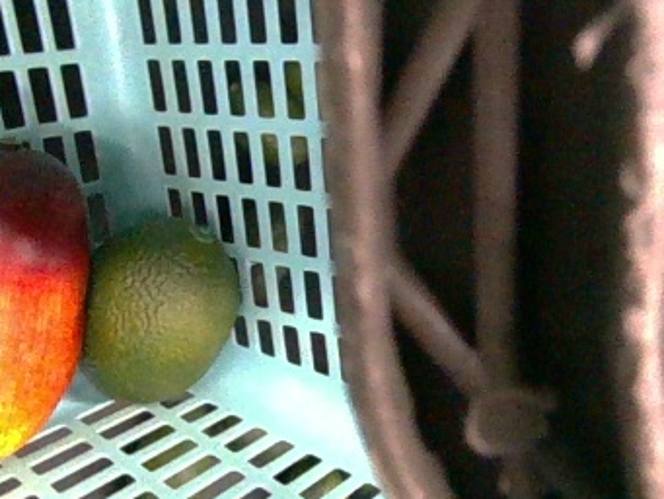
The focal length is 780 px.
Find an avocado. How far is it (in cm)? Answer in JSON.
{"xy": [164, 308], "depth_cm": 27.9}
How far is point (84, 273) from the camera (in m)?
0.266
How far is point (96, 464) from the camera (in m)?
0.311
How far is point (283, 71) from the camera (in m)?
0.261
